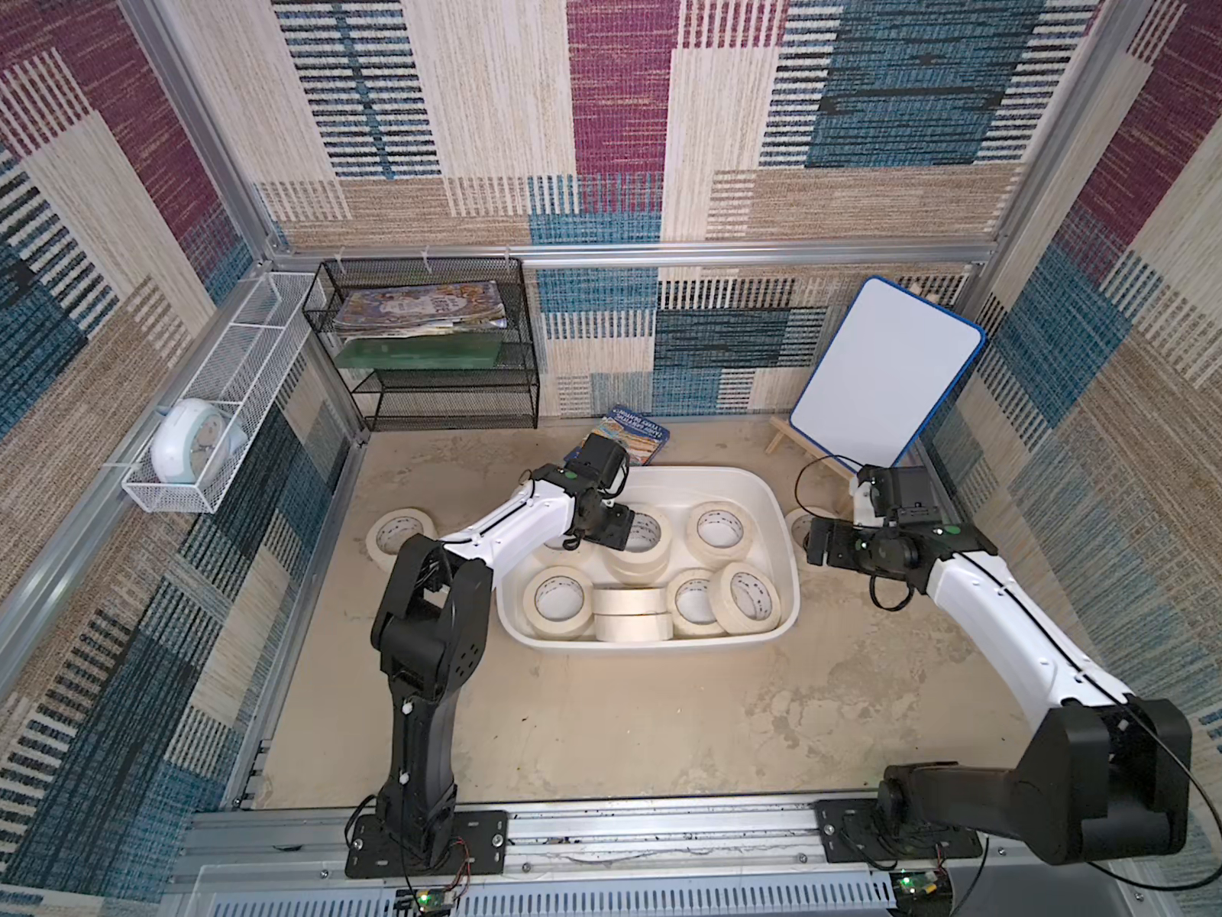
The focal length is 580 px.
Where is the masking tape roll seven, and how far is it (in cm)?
(628, 600), 87.1 cm
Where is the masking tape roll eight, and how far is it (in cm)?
(607, 626), 85.2 cm
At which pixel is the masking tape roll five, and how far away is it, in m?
(558, 601), 0.973 m
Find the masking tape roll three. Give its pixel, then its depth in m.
(719, 533), 1.050 m
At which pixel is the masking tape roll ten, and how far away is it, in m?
(744, 598), 0.959 m
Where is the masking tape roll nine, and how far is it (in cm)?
(690, 612), 94.3 cm
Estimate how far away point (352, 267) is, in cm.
95.0
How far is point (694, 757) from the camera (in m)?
0.816
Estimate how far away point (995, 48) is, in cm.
76.8
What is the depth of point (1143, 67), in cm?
72.4
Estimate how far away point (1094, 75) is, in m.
0.769
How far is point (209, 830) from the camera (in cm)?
78.1
